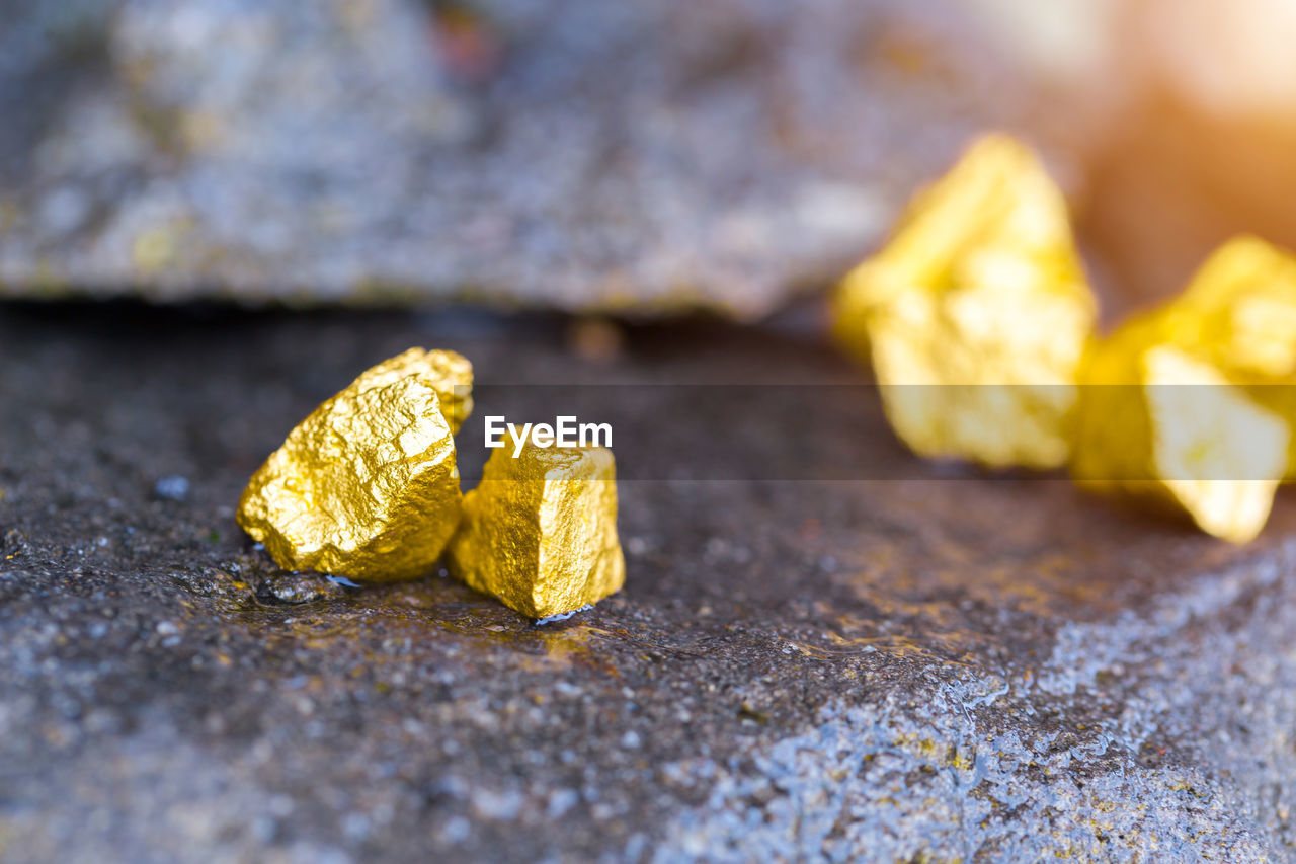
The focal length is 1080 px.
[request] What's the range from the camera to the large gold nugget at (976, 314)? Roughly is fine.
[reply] Around 85 millimetres.
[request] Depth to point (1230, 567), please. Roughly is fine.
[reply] Estimated at 75 millimetres.
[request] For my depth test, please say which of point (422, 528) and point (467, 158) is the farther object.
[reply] Point (467, 158), I'd say.
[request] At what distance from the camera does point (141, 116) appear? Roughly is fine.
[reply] Estimated at 93 millimetres.
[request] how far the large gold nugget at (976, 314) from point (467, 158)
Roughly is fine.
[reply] Looks like 46 millimetres.
